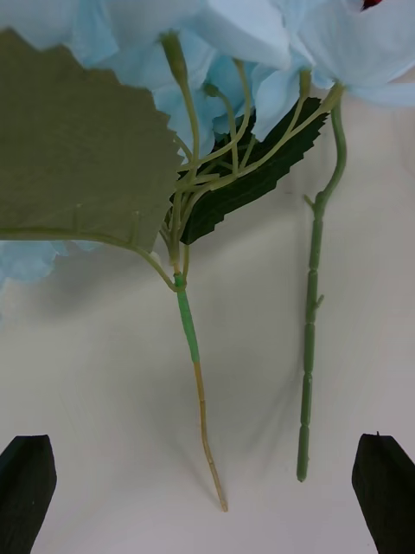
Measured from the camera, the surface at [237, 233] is 18.6 centimeters away.
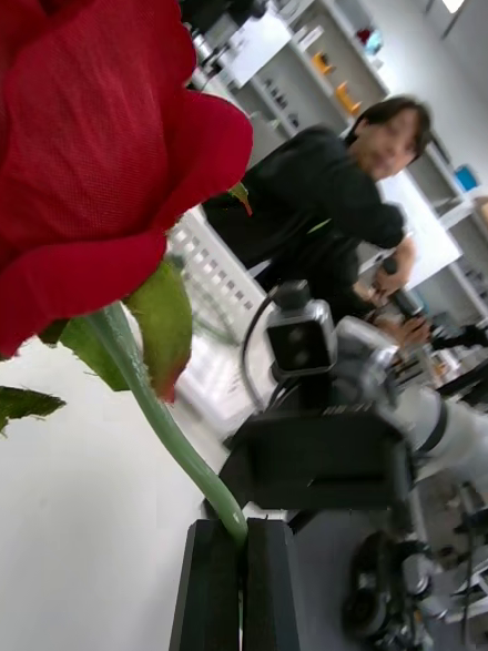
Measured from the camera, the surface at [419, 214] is 296.1 centimeters away.
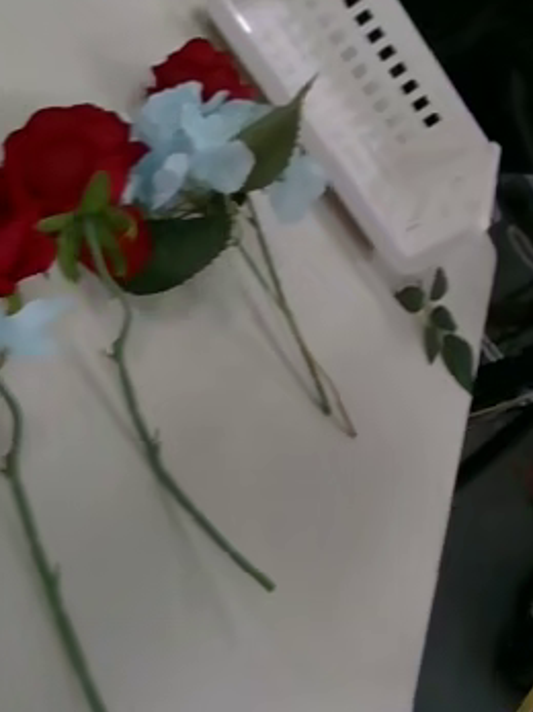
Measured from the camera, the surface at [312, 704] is 50.2 centimeters away.
